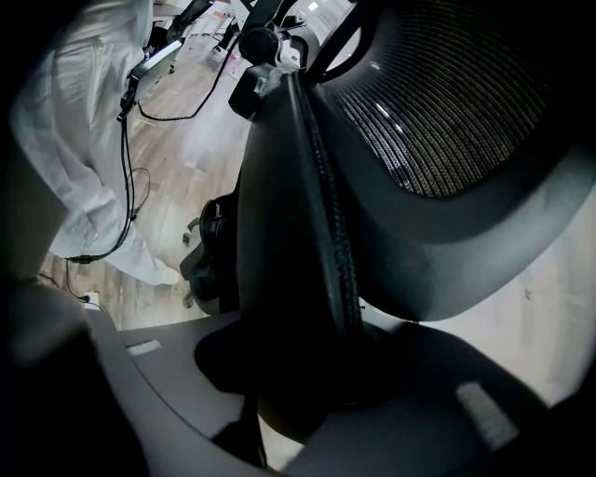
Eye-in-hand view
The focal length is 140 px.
What's the depth of the point at <182, 311> in this frame? (in centimetres)
62.2cm
hey which is further back, the point at <191, 213> or the point at <213, 172>
The point at <213, 172>
Quick check: how far is the point at <241, 155> from the point at <213, 172>? (in centimetres)
44.8cm
Find the distance between the point at <169, 234> and the camera. (in centimetres)
68.5cm
